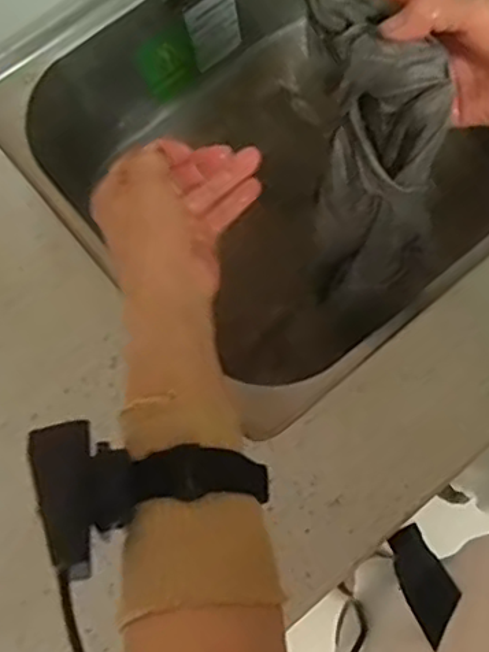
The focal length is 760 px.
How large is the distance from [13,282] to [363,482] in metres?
0.30

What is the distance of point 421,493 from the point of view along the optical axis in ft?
1.85

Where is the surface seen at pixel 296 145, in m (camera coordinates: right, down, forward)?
(0.064, -0.209, 0.894)

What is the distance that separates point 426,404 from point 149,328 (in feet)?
0.85

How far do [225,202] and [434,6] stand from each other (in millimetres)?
179

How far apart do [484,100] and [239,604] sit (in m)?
0.31

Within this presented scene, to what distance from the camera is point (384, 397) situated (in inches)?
22.89

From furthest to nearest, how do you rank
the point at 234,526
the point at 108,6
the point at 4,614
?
the point at 108,6 → the point at 4,614 → the point at 234,526

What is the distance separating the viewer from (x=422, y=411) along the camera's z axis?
22.79 inches

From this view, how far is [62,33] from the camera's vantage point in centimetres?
70.8

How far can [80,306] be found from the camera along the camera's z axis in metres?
0.61

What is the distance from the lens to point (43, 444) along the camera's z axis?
37.8cm

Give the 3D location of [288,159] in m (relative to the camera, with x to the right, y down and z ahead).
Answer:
(0.055, -0.194, 0.900)

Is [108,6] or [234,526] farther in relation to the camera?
[108,6]

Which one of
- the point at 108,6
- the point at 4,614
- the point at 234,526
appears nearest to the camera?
the point at 234,526

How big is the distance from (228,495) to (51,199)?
37.5 centimetres

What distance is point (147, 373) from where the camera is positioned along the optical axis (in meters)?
0.40

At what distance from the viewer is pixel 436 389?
1.910ft

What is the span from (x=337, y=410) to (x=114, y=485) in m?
0.24

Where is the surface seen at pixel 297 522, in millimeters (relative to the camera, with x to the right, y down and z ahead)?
(41, 146, 564)

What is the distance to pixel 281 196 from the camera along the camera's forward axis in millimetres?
912

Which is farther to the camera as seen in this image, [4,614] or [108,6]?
[108,6]
